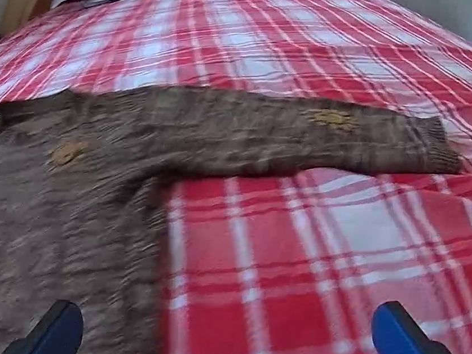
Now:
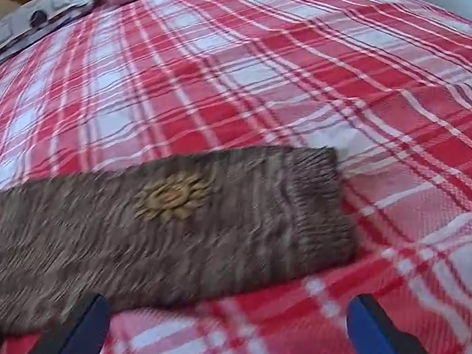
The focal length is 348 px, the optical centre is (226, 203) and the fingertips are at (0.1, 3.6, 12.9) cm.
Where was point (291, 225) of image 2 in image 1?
[424, 146]
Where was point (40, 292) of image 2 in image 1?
[227, 150]
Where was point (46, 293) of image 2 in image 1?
[234, 151]
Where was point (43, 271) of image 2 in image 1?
[225, 139]
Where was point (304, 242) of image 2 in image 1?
[434, 153]
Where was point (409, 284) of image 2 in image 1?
out of view
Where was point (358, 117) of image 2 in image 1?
[449, 113]
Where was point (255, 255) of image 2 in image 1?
[406, 153]
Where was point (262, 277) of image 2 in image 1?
[411, 165]
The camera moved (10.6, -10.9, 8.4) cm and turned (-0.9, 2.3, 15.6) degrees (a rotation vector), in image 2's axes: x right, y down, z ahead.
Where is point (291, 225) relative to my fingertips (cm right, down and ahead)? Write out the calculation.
Same point in image 1: (424, 146)
Lens distortion: too large to triangulate
Estimated depth ≈ 18.8 cm
Right of the camera = (x − centre x) × depth ÷ focal length = (291 − 226) × 18.8 ÷ 348 = 3.5 cm
Down from the camera = (y − centre y) × depth ÷ focal length = (225 − 203) × 18.8 ÷ 348 = 1.2 cm
From the fingertips = (right, down, depth) − fingertips = (3.5, 1.2, 18.8) − (0.1, 3.6, 12.9) = (3.4, -2.4, 5.9) cm
Between the fingers? no
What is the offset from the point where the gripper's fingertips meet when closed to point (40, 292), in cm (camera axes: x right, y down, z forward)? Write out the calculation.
Same point in image 1: (227, 150)
Lens distortion: too large to triangulate
Estimated depth ≈ 21.2 cm
Right of the camera ≈ -13.0 cm
Down from the camera ≈ 6.3 cm
From the fingertips = (right, down, depth) − fingertips = (-13.0, 6.3, 21.2) − (0.1, 3.6, 12.9) = (-13.1, 2.7, 8.3) cm
Between the fingers? no
